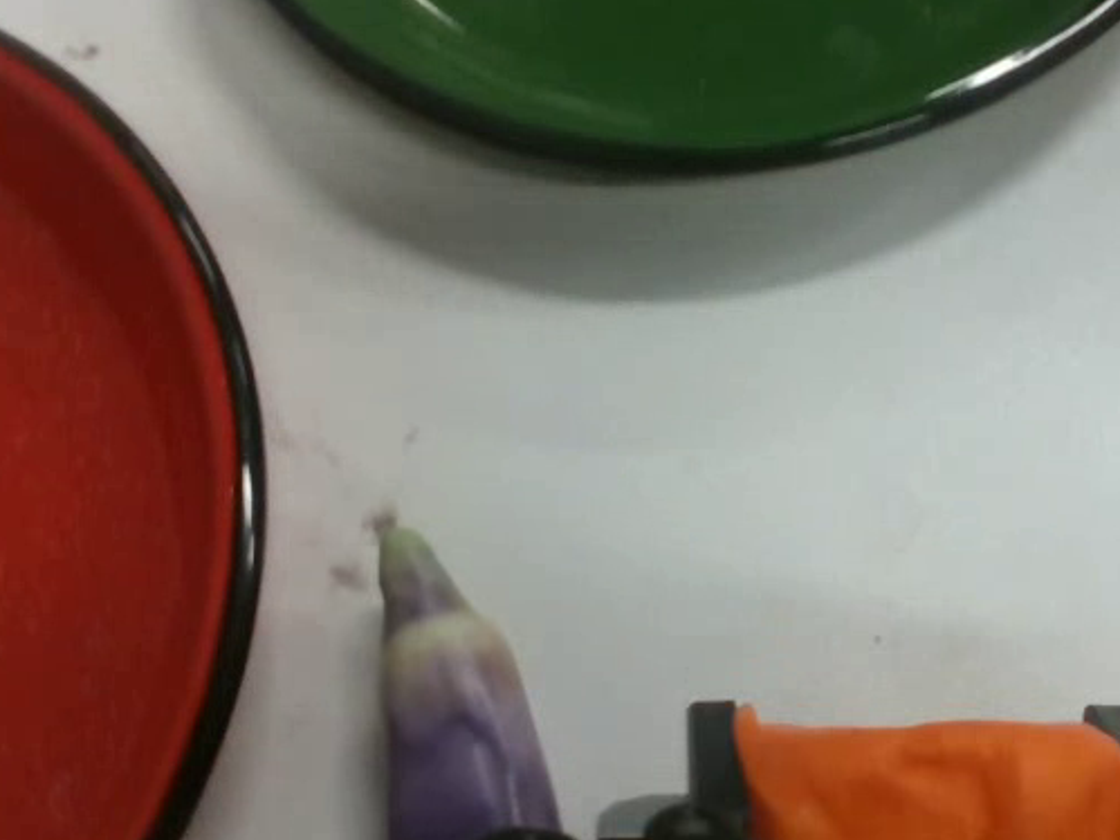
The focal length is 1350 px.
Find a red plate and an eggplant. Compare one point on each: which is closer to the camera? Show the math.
Red plate: pixel (117, 477), depth ≈ 26.1 cm
Eggplant: pixel (467, 762), depth ≈ 21.2 cm
Comparison: 21.2 < 26.1
Answer: eggplant
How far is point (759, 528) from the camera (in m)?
0.25
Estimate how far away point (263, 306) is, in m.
0.27
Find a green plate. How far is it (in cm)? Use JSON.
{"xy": [640, 77], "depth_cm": 27.5}
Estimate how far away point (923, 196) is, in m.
0.27
